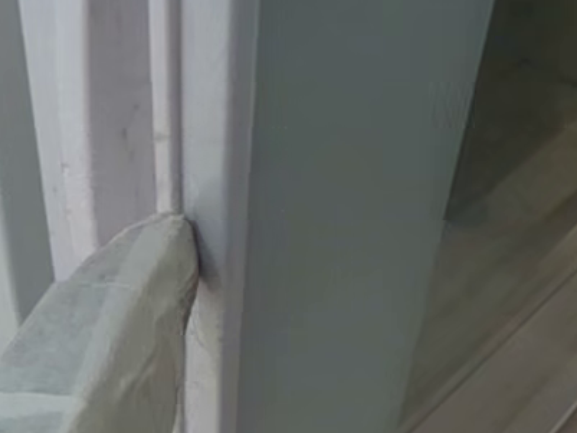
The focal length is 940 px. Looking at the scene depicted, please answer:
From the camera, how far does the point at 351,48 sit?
0.443 feet

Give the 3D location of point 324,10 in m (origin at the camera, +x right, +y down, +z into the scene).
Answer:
(0.005, -0.027, 0.127)

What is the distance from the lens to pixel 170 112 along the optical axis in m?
0.13

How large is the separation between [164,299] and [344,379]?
70mm

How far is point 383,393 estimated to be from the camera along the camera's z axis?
21.6 cm

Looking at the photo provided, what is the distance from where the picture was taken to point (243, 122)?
12.5 centimetres

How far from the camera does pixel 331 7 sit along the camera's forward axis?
0.13 meters

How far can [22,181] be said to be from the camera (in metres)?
0.17

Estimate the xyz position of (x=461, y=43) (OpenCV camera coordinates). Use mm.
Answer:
(30, -29, 160)

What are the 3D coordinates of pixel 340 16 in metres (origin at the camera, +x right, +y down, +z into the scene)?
(0.008, -0.027, 0.129)

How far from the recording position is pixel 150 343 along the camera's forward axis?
122 mm

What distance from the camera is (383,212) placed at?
167mm

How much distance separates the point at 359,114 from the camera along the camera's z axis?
144 mm
